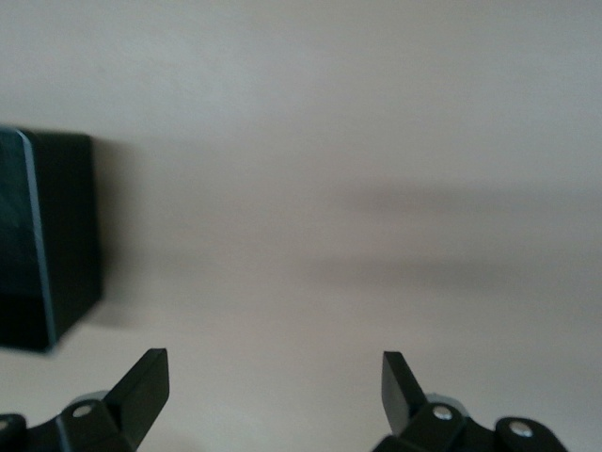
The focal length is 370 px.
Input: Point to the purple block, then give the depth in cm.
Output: no purple block in this image
Input: What's the length of the vector from the box at (47, 240) to the surface at (407, 127) in cm? A rough figure will do.
Output: 38
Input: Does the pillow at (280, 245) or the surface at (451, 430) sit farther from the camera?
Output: not in frame
Input: Range to the surface at (435, 227) in cm? A rough figure will do.
Output: 41
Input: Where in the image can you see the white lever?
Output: no white lever in this image
Input: Looking at this photo, is the surface at (262, 168) farther from the camera than the surface at (147, 322)?
Output: no
